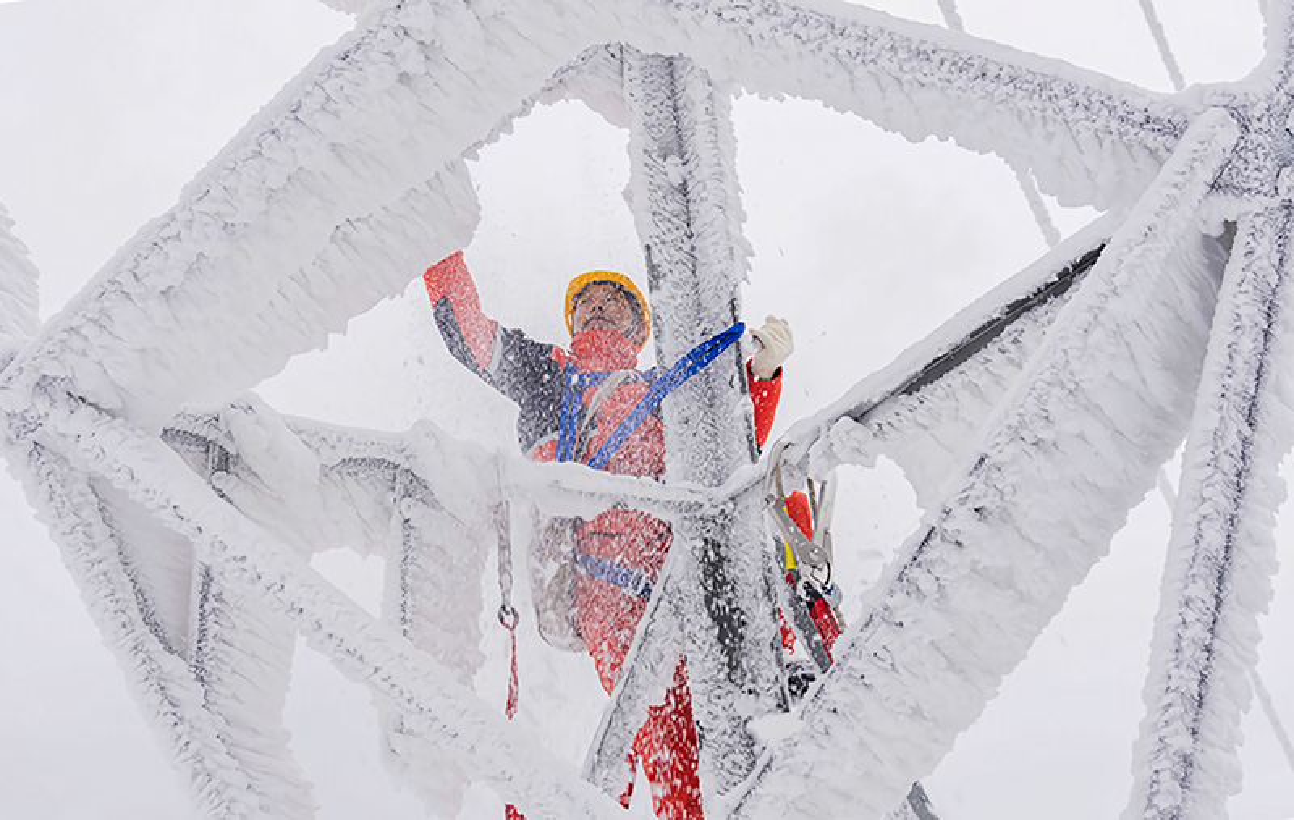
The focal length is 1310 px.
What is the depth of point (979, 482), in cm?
139.0
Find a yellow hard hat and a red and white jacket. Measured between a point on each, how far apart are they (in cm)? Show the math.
Yellow hard hat: at (612, 280), depth ≈ 346.1 cm
Red and white jacket: at (547, 379), depth ≈ 343.4 cm
Offset across the image ≈ 31.2 cm
Depth offset = 346.1 - 343.4 = 2.7 cm
Straight-line distance = √(offset across the image² + depth offset²) = √(31.2² + 2.7²) = 31.3 cm
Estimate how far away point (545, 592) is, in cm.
283.4
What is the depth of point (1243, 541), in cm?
134.5
